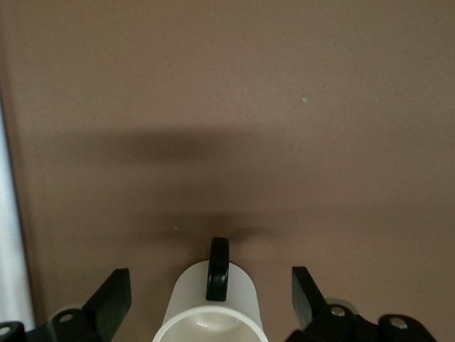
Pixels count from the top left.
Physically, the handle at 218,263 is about 2.2 in in length.
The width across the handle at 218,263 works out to 0.6 in.
